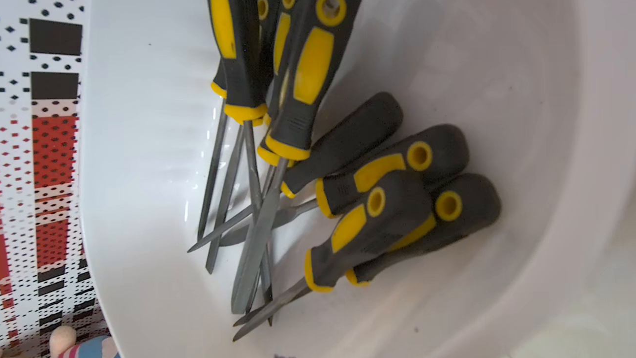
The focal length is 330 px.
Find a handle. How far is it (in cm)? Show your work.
Position in the image: (330, 4)
Endpoints: (290, 49), (338, 64)
Apparent span = sqrt((338 - 290)^2 + (64 - 49)^2) = 50 px
Actual span ≈ 1.5 cm
Distance = focal length * actual span / apparent span = 330 * 1.5 / 50 = 9.9 cm
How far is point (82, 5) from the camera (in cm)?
17.2
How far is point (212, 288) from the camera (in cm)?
22.0
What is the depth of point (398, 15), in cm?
11.4
